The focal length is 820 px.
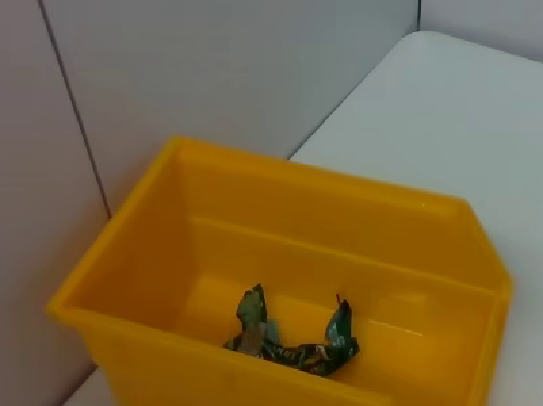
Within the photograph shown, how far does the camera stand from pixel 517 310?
0.55 meters

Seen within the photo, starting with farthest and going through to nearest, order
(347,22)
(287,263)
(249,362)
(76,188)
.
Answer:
(347,22) → (287,263) → (76,188) → (249,362)

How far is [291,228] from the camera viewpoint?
515mm

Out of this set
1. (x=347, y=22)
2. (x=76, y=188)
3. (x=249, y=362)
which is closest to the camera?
(x=249, y=362)

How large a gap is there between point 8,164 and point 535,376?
33.5 cm

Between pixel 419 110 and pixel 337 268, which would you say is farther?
pixel 419 110

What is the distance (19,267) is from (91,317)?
2.30 inches

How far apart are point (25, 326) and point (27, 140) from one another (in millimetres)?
115

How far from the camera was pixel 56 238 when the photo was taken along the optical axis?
0.47m

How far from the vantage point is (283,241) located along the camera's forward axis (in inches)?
20.67

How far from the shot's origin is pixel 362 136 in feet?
2.25

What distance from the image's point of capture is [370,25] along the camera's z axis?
27.95 inches

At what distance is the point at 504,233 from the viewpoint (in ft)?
1.96

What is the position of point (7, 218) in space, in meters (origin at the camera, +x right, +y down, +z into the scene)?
(-0.134, 0.008, 0.433)

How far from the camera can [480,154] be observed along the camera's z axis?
0.66m

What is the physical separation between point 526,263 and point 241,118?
0.23m

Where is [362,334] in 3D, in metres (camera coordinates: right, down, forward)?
(0.060, 0.087, 0.542)

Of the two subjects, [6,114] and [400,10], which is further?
[400,10]

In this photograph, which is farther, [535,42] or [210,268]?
[535,42]

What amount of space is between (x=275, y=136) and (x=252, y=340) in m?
0.18

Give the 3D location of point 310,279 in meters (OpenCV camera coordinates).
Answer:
(0.026, 0.051, 0.542)

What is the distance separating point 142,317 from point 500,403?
226 millimetres

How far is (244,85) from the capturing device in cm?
57.5
